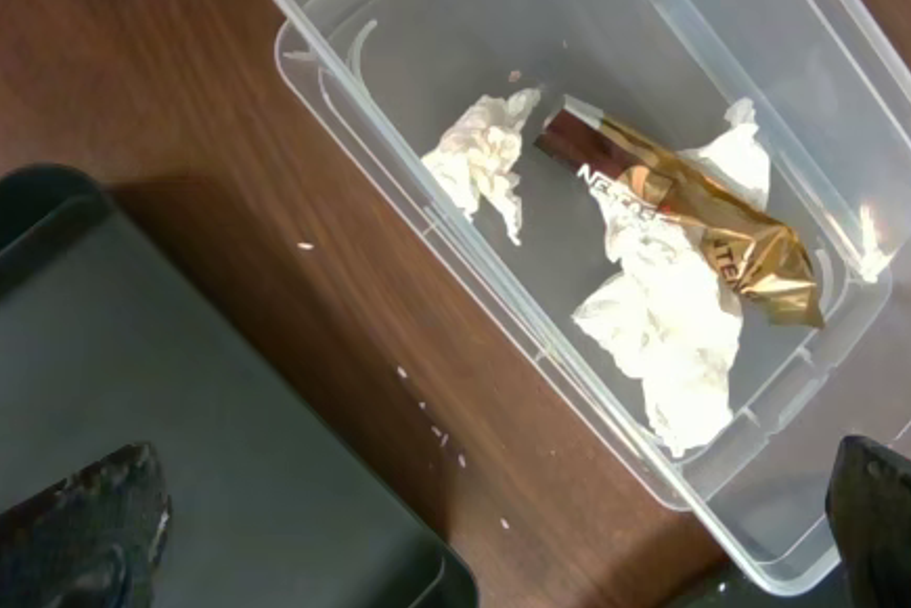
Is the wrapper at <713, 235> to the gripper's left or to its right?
right
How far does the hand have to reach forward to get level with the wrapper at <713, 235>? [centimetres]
22.6 cm
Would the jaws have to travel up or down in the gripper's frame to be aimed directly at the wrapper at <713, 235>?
down
